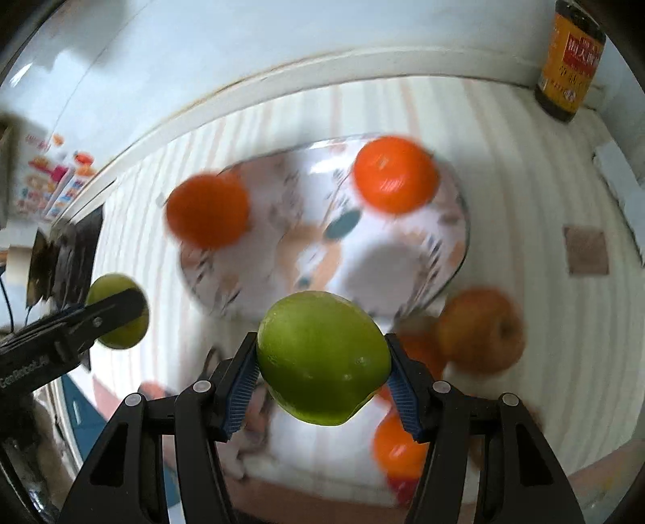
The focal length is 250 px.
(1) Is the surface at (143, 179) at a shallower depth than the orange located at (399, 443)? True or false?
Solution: false
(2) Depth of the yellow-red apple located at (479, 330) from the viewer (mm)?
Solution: 120 mm
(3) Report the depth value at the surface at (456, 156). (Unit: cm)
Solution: 19.2 cm
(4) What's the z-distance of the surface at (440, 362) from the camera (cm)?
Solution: 14.1 cm
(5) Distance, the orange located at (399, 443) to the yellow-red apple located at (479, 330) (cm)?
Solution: 8.9 cm
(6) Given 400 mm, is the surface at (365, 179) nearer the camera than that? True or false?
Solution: true
